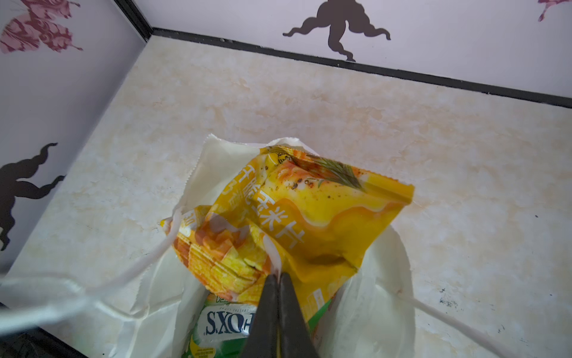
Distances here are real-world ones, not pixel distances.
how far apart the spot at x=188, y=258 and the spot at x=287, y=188 2.9 inches
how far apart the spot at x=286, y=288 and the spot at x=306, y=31 22.1 inches
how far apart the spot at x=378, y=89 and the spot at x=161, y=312 21.0 inches
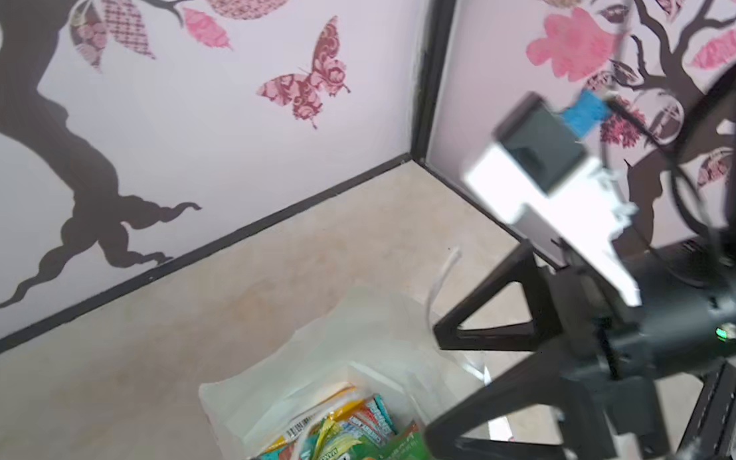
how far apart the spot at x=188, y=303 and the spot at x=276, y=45 15.0 inches
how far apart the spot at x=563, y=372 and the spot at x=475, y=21 31.7 inches
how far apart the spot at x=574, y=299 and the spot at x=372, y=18 29.0 inches
